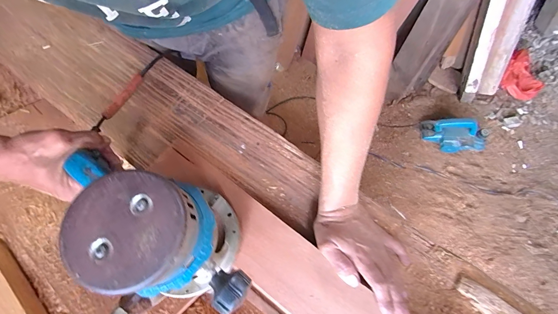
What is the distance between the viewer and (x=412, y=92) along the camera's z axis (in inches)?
54.55

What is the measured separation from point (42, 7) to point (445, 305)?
95.0 centimetres

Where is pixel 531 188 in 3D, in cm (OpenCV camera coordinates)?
(106.4, 13.4, 120.9)

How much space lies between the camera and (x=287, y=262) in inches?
16.59

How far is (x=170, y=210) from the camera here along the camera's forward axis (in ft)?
0.794

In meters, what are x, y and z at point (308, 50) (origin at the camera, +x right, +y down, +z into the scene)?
(0.147, -0.538, 1.456)

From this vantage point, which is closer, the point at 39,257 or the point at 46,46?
the point at 39,257

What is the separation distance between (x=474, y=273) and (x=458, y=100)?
1.121 metres

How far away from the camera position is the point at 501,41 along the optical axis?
1143mm

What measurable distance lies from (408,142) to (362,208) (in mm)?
922

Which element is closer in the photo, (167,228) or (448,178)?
(167,228)

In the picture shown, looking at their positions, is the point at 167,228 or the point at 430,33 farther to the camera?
the point at 430,33

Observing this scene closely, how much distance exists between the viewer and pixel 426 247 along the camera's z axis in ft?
1.547

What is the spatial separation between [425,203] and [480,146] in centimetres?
38.4

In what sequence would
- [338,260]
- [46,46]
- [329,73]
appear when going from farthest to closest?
[46,46], [338,260], [329,73]

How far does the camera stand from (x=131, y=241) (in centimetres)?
23.3

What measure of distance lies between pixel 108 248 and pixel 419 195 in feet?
3.925

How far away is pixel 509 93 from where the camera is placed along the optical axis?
54.40 inches

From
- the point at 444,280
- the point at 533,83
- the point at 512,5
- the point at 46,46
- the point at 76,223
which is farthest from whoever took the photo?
the point at 533,83

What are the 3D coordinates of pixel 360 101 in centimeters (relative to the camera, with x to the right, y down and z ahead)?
(9.3, -6.3, 32.8)

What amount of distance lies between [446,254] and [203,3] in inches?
21.05

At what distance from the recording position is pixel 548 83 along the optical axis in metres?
1.405

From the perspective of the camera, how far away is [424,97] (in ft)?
4.542
